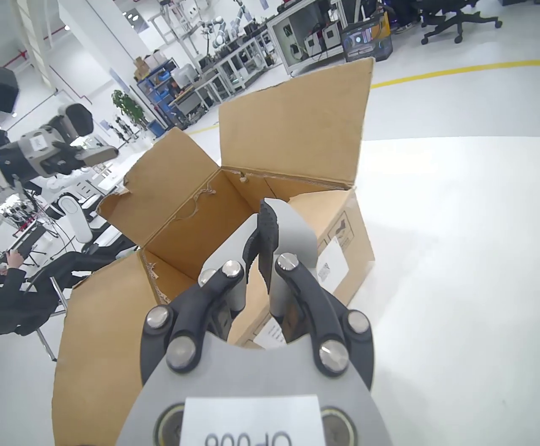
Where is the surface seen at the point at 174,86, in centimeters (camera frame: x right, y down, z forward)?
(-235.1, -332.2, 511.4)

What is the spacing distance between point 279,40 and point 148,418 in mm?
4094

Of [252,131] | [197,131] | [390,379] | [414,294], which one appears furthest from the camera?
[197,131]

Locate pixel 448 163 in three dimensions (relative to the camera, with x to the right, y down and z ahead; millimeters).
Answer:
(325, -92, 340)

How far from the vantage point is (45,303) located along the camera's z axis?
1285mm

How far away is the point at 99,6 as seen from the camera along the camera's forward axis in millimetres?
3843

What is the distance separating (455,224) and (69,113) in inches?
24.86

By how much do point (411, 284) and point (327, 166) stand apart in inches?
7.76

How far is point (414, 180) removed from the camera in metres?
0.35

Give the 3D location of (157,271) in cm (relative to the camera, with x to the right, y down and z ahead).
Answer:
(-17.2, 8.9, 31.7)

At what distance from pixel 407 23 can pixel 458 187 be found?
3510 millimetres

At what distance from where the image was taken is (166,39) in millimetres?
4825

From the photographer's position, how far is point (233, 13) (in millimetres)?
4464

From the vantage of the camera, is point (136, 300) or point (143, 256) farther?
point (143, 256)

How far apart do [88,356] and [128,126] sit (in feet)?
22.36

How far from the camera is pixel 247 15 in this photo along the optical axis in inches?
176.22

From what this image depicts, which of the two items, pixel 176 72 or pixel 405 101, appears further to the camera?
pixel 176 72

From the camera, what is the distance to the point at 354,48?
2.25 m

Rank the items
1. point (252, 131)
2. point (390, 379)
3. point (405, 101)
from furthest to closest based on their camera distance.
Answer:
point (405, 101) → point (252, 131) → point (390, 379)

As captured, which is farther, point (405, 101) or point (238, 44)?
point (238, 44)

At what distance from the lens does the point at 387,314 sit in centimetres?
25.7

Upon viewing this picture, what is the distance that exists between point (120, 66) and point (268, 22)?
382.1 cm

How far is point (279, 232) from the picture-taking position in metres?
0.10
